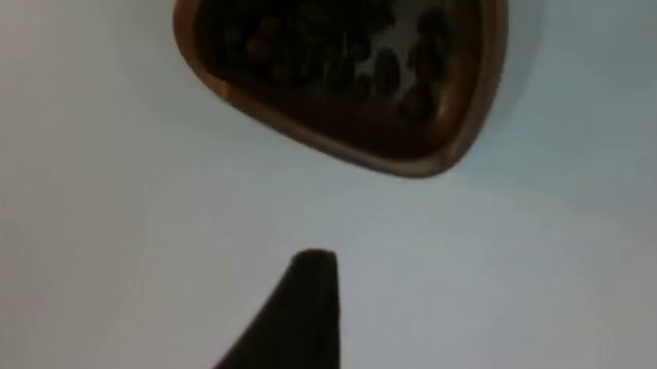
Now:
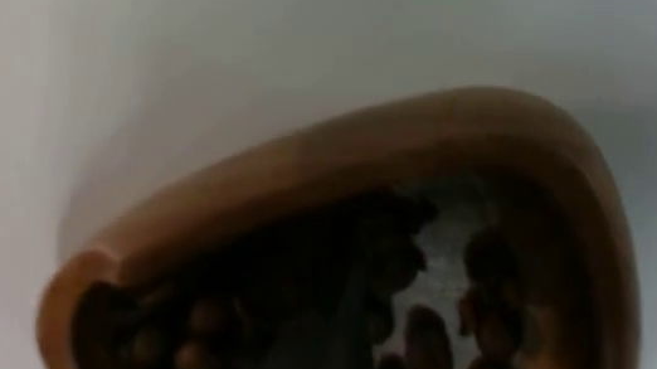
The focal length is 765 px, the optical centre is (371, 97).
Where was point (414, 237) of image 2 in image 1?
[391, 3]
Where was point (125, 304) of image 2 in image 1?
[225, 9]
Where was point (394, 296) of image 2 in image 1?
[372, 36]
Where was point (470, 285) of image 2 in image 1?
[417, 39]
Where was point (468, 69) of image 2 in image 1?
out of view
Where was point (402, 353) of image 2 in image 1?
[371, 74]
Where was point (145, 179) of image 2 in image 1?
out of view
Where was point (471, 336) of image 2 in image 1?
[413, 69]
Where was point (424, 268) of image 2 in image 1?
[393, 25]
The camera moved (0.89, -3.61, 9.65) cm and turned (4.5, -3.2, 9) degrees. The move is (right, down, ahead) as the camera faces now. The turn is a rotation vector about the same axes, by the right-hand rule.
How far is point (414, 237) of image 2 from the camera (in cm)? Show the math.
Match in image 1: (391, 3)
Lens distortion: small
Corrected for the turn = (391, 3) rotated by (-4.5, 3.2, -9) degrees = (423, 58)
Shift in y = 58 - 237 = -179 px
Pixels from centre = 58 - 97 = -39 px
Depth = (focal length * move down - pixels from centre * move ahead) / shift = (765 * (-3.61) - (-39) * 9.65) / (-179) = (-2761.65 - (-376.35)) / (-179) = -2385.3 / (-179) = 13.3 cm
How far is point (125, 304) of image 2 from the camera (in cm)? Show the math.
Match in image 1: (225, 9)
Lens distortion: small
Corrected for the turn = (225, 9) rotated by (-4.5, 3.2, -9) degrees = (262, 90)
Shift in y = 90 - 304 = -214 px
Pixels from centre = 90 - 97 = -7 px
Depth = (focal length * move down - pixels from centre * move ahead) / shift = (765 * (-3.61) - (-7) * 9.65) / (-214) = (-2761.65 - (-67.55)) / (-214) = -2694.1 / (-214) = 12.6 cm
